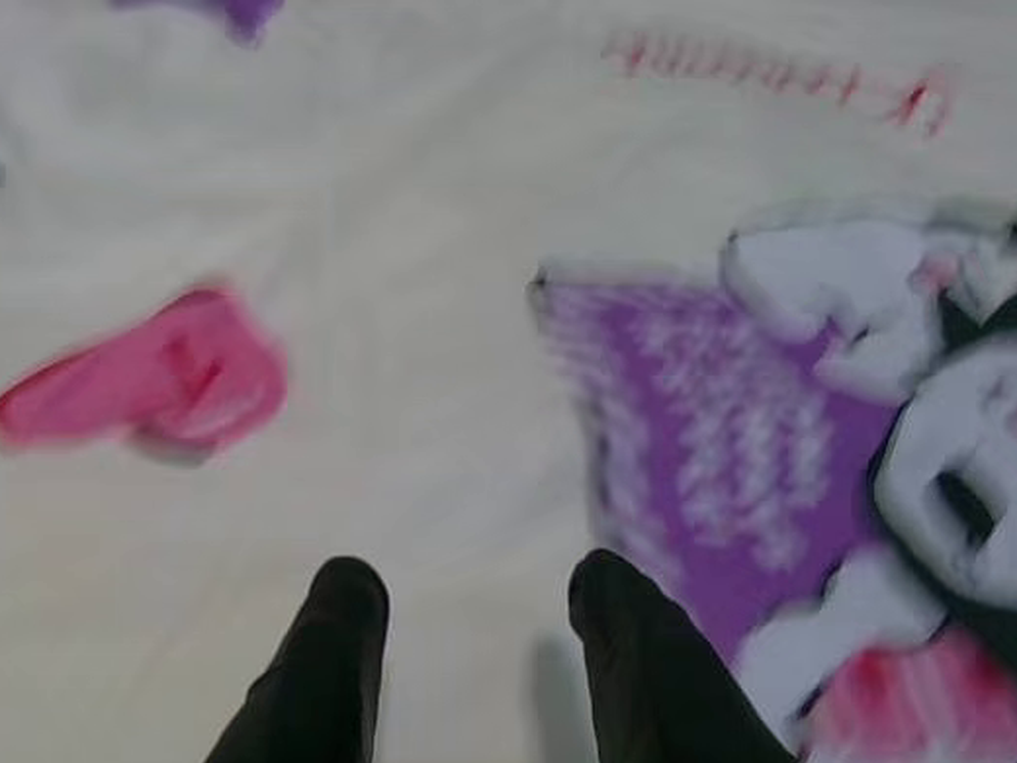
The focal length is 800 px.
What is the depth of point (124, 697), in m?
0.137
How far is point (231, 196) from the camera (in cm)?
25.2
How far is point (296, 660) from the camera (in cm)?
7.9
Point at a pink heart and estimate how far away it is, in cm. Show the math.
Location: (192, 376)
Edges: (61, 443), (267, 338)
Apparent span = √((267 − 61)² + (443 − 338)²) = 231 px
Real span ≈ 5.5 cm
Distance from the camera = focal length × real span ÷ apparent span = 800 × 5.5 ÷ 231 = 19.0 cm
